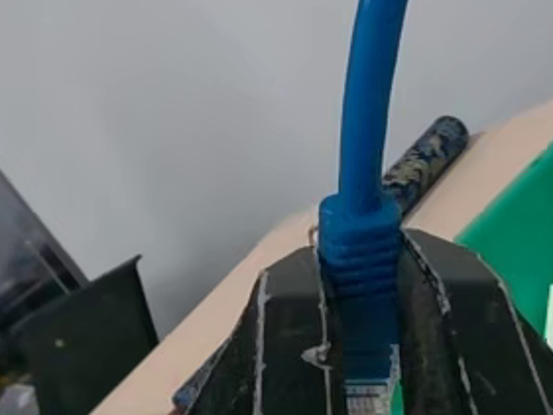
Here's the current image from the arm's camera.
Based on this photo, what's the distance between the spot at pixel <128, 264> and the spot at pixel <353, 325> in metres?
0.997 m
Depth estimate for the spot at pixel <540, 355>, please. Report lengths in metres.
0.069 m
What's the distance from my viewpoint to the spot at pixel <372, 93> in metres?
0.086 m
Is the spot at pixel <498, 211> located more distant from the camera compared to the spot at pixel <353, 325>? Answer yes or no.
Yes
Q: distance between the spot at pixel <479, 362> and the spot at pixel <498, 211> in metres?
0.267 m
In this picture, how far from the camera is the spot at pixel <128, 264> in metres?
1.064 m
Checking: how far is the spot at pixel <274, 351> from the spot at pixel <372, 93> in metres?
0.031 m
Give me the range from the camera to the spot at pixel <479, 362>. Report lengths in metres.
0.067 m
